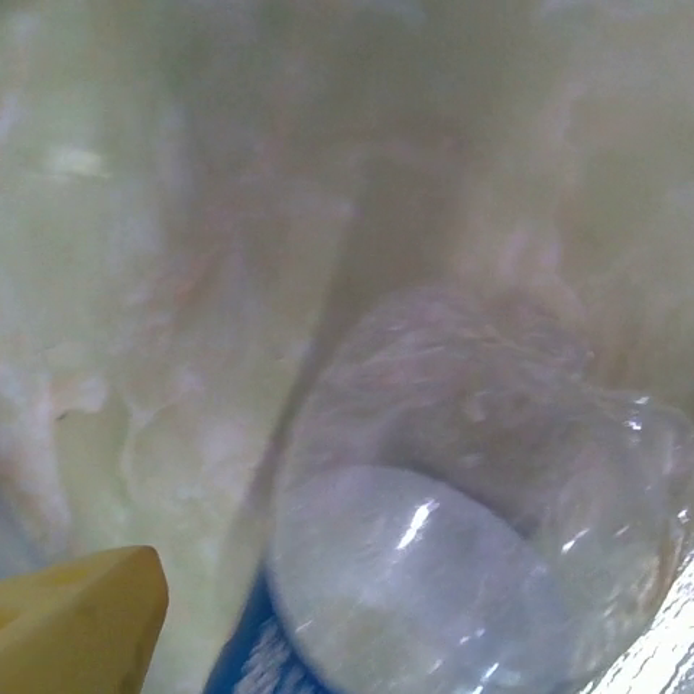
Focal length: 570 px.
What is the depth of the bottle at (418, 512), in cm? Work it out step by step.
Physical span ≈ 9.3 cm
Edge pixels: (279, 467), (664, 591)
Apparent span = √((664 − 279)² + (591 − 467)²) = 404 px
Depth = focal length × physical span / apparent span = 570 × 9.3 / 404 = 13.1 cm
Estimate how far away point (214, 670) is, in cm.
16.0
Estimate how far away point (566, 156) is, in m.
0.11
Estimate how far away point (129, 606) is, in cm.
8.5
